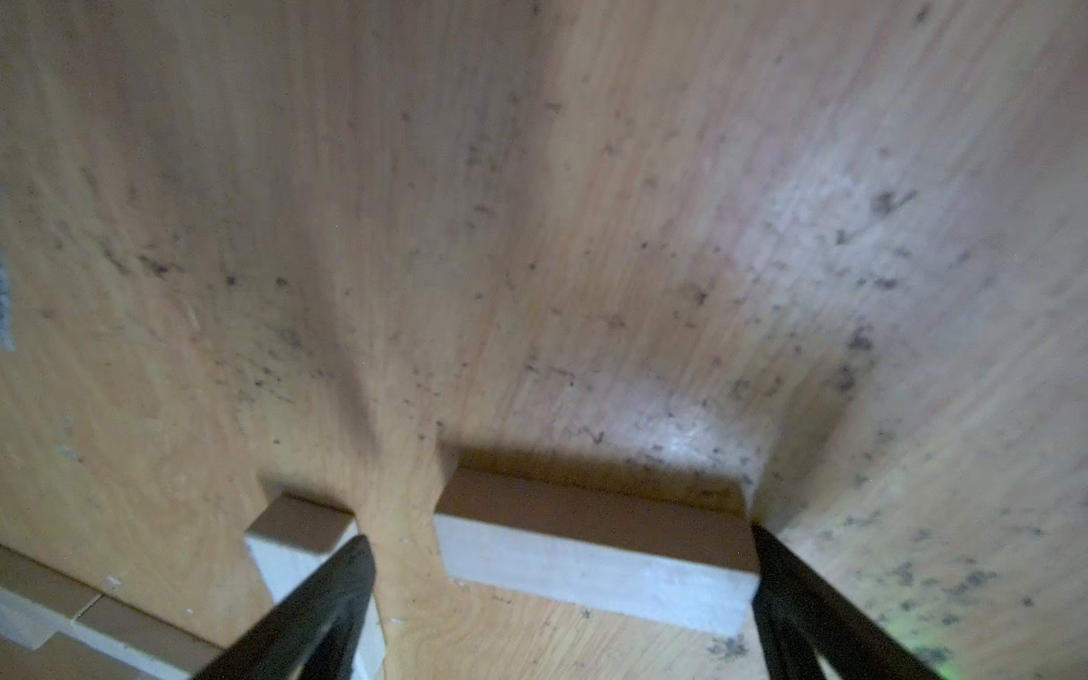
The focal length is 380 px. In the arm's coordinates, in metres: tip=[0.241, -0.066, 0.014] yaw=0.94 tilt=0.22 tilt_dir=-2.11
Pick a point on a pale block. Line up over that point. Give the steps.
Pale block: at (651, 560)
Where the gripper would land: (550, 554)
Gap right in the picture ≈ 0.023 m
Gap up in the picture ≈ 0.013 m
Picture right, in the arm's axes = (cos(yaw), sin(yaw)) = (cos(0.94), sin(0.94)) = (0.590, 0.808)
Picture up, in the arm's axes = (-sin(yaw), cos(yaw)) = (-0.808, 0.590)
Move = gap right · picture right + gap up · picture up = 0.023 · (0.590, 0.808) + 0.013 · (-0.808, 0.590) = (0.003, 0.026) m
New position = tip + move = (0.241, -0.066) + (0.003, 0.026) = (0.244, -0.040) m
Distance to move = √(0.003² + 0.026²) = 0.026 m
Lined up already (within 0.02 m)? 0.026 ≥ 0.02, so no
